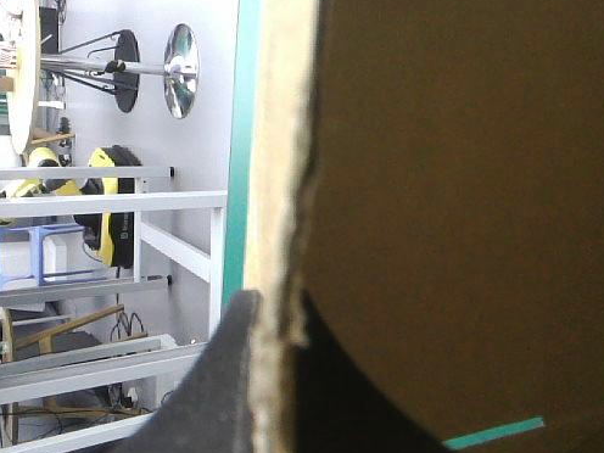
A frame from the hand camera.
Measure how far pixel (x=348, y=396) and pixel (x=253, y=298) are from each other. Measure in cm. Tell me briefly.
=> Straight-line distance, pixel (x=348, y=396) to pixel (x=253, y=298): 3.6 centimeters.
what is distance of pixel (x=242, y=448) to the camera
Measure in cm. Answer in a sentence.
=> Measured from the camera, pixel (x=242, y=448) is 6.9 centimeters away.
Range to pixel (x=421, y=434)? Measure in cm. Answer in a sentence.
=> Along the camera's viewing axis, pixel (x=421, y=434) is 7.3 centimeters out.
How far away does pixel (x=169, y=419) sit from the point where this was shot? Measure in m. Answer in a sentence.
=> In this image, the depth of pixel (x=169, y=419) is roughly 0.076 meters.
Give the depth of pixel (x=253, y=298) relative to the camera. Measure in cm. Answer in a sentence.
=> In this image, the depth of pixel (x=253, y=298) is roughly 11.2 centimeters.
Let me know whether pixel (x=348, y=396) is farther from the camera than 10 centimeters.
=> no
